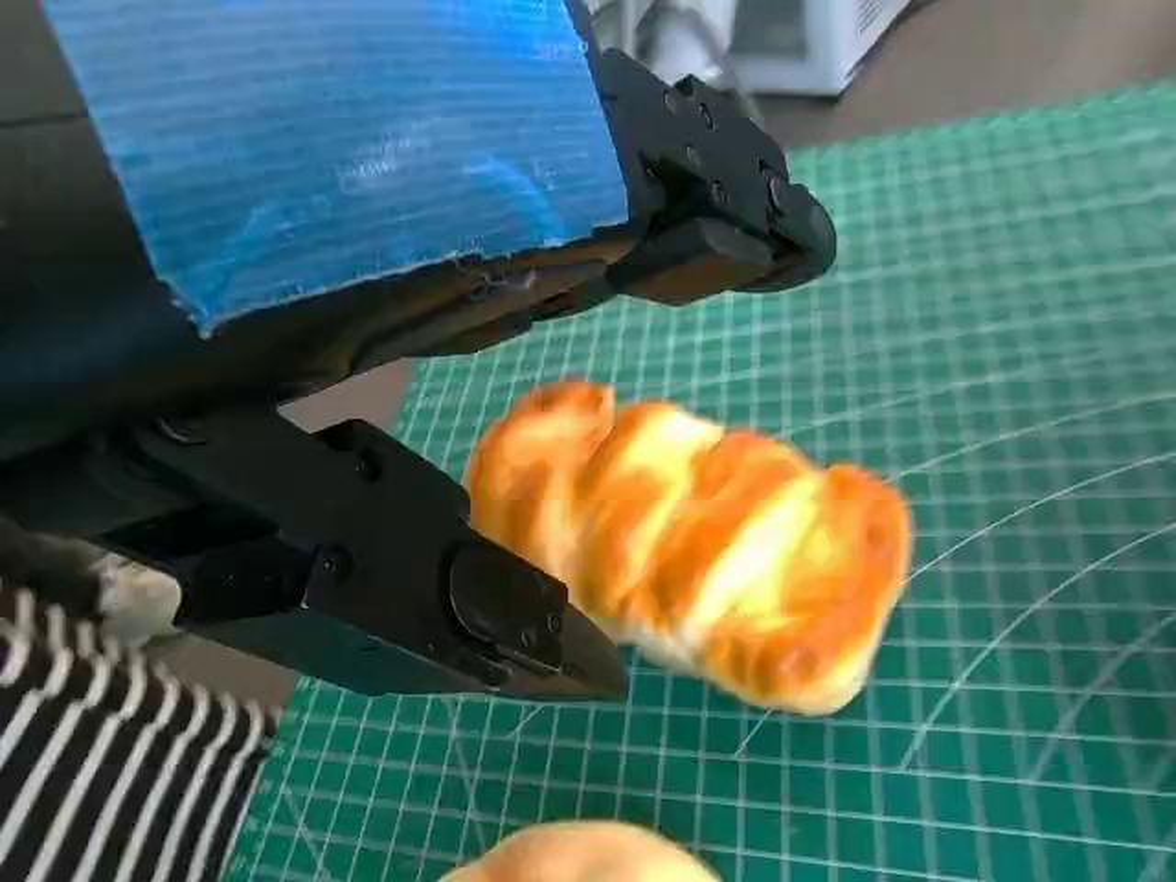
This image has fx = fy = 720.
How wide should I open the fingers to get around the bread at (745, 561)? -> 58 millimeters.
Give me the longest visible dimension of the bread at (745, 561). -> 110 millimeters.
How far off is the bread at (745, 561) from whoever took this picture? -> 157 millimeters.
